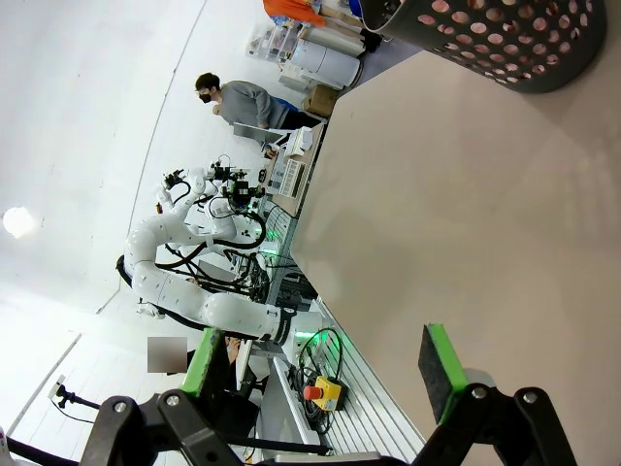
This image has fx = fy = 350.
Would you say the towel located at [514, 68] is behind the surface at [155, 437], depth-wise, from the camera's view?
Yes.
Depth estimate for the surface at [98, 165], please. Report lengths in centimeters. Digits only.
401.3
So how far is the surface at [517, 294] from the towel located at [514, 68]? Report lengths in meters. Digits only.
0.238
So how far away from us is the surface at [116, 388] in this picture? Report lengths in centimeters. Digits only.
287.4
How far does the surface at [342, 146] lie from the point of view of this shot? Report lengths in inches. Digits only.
39.9
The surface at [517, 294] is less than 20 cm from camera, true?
No.
